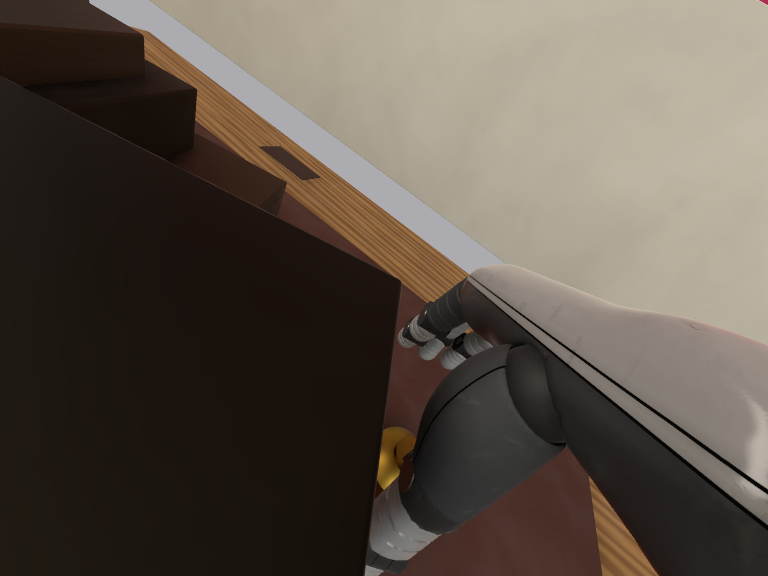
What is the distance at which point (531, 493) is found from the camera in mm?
313

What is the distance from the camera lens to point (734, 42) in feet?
1.56

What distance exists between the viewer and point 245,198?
11.34 inches

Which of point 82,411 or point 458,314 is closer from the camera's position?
point 82,411

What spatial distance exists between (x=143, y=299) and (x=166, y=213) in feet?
0.08

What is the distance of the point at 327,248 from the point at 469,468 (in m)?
0.09

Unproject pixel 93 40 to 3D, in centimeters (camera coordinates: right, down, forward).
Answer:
(-18.8, -16.0, 18.6)

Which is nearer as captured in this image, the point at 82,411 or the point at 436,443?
the point at 82,411

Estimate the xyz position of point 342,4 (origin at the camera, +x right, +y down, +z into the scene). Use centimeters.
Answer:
(-10.2, -69.8, 70.5)

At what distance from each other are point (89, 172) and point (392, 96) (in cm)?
83.0

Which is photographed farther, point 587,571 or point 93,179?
point 587,571

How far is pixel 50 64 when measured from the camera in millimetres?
170

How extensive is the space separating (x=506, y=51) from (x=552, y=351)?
0.76 metres

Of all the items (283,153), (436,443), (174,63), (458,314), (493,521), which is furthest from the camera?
(174,63)

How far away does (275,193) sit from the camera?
1.054 ft

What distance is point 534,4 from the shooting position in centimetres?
55.9

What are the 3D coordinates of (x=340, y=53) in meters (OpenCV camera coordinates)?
(-0.114, -0.617, 0.753)

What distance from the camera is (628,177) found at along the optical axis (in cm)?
60.0

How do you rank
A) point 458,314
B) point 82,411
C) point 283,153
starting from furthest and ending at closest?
point 283,153 → point 458,314 → point 82,411

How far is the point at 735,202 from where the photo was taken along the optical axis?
547 mm

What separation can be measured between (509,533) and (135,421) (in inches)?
13.83

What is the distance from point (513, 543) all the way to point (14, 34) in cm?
49.9

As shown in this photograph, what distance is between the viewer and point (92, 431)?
0.117 ft
